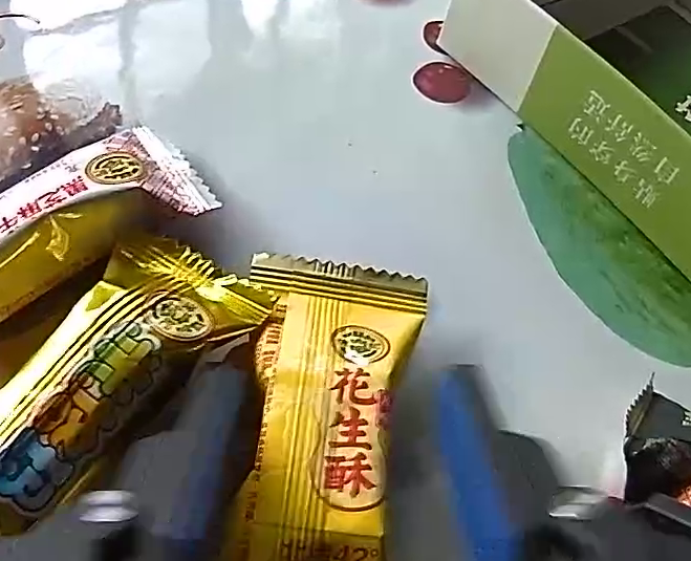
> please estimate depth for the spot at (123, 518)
about 7.5 cm
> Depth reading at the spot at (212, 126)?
about 17.1 cm
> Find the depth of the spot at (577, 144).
about 17.8 cm
